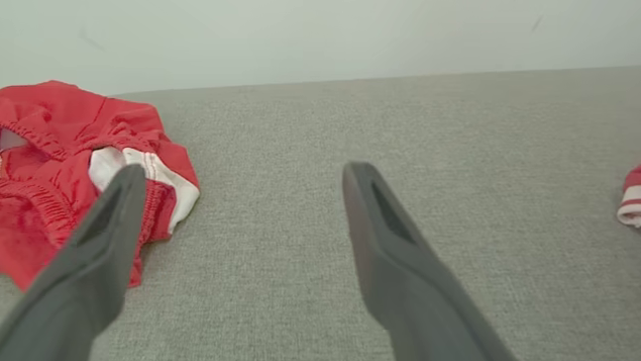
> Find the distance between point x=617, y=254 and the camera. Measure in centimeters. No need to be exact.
28 centimeters
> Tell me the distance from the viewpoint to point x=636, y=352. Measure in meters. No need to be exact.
0.24 meters
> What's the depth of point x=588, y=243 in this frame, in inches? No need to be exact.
11 inches
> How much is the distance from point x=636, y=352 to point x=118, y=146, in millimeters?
285 millimeters
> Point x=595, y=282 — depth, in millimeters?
264 millimeters
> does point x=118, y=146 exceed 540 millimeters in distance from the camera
no
